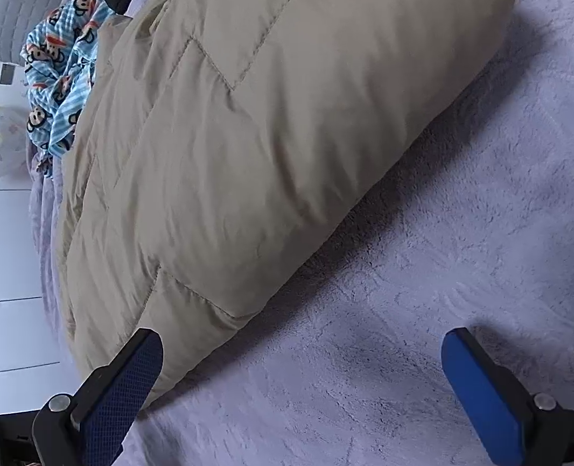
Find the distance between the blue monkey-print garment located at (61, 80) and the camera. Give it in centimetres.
53.0
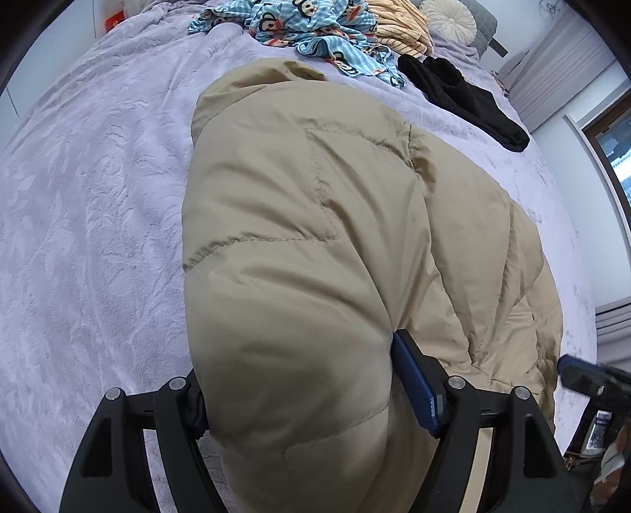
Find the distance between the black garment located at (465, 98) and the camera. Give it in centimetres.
40.4
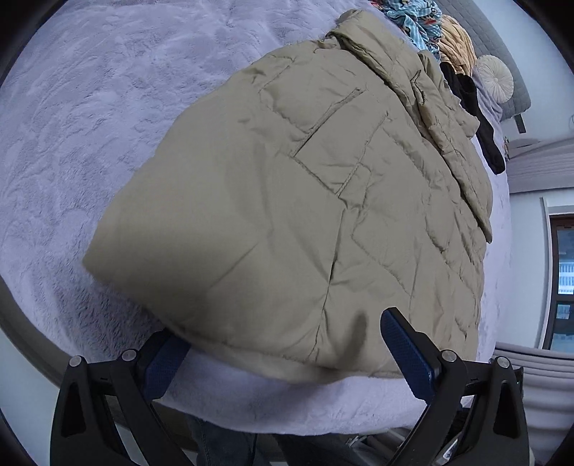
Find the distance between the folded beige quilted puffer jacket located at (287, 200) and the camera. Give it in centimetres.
10.7
